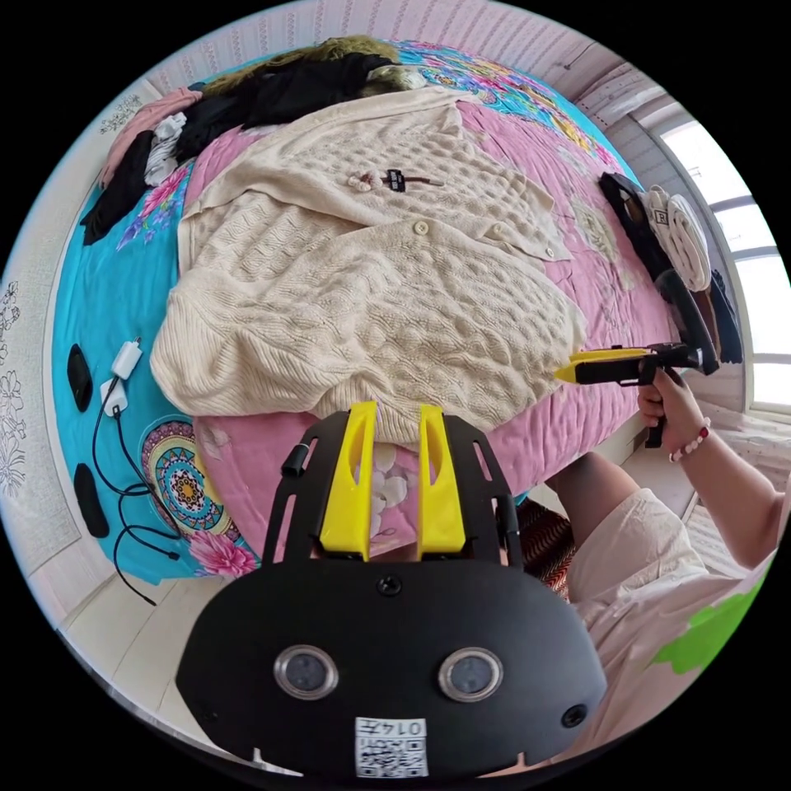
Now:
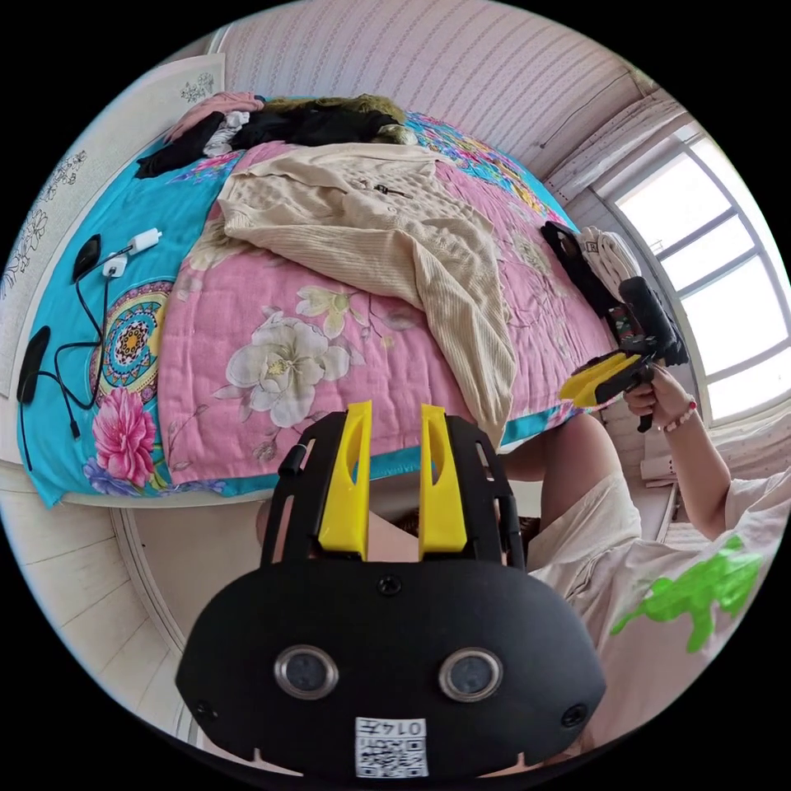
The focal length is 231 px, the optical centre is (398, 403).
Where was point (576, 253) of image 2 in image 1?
[642, 220]
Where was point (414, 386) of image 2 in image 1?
hidden
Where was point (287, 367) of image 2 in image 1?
hidden
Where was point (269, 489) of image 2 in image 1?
hidden
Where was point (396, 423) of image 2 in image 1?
hidden
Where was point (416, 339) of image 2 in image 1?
hidden
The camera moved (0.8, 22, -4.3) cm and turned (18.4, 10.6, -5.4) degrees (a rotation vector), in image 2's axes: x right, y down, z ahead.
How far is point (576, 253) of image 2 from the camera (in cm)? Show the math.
In image 1: (642, 220)
Lens distortion: too large to triangulate
Depth ≈ 56.7 cm
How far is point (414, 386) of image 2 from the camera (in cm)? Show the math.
In image 1: hidden, so can't triangulate
Depth ≈ 28.6 cm
